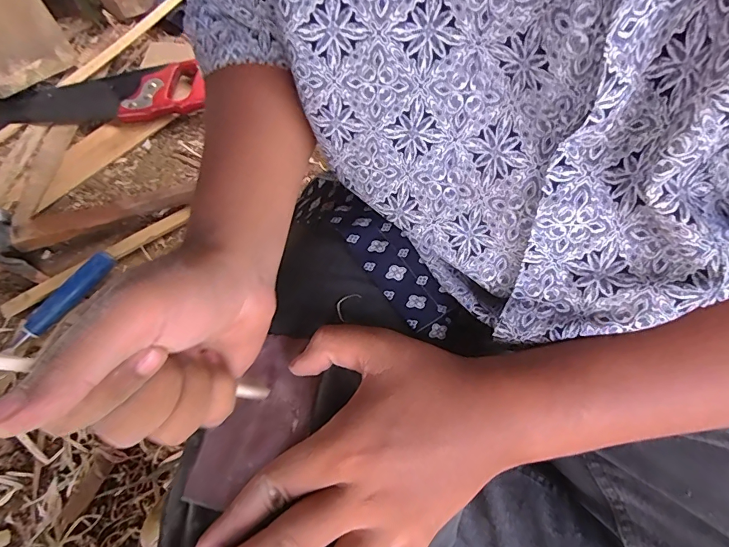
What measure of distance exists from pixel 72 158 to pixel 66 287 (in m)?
0.216

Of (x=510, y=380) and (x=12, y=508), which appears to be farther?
(x=12, y=508)

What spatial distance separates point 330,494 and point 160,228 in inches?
16.66

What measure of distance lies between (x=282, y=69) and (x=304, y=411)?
22.0cm

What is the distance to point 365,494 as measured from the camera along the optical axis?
8.49 inches

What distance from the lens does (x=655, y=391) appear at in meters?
0.218

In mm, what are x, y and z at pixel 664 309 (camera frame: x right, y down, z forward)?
(150, 18, 214)

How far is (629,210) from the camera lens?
0.710ft

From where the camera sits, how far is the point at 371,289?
0.281 metres

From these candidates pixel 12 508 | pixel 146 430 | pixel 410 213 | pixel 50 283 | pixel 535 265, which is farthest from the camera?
pixel 50 283

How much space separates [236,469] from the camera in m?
0.242

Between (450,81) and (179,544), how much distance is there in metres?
0.278

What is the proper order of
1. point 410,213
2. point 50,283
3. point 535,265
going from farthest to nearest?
point 50,283, point 410,213, point 535,265

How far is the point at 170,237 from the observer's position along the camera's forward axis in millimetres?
526

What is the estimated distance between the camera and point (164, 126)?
0.609 meters

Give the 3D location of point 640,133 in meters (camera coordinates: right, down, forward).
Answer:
(0.128, -0.065, 0.199)

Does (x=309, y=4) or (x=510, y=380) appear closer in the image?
(x=309, y=4)

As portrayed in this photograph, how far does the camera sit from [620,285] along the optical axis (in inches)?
8.76

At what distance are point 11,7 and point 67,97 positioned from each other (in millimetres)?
130

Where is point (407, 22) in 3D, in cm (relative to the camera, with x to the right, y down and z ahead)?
(2.0, -11.6, 20.0)

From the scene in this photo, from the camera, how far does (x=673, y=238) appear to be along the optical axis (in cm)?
19.8

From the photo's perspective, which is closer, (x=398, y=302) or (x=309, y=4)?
(x=309, y=4)

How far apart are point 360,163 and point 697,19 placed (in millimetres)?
169
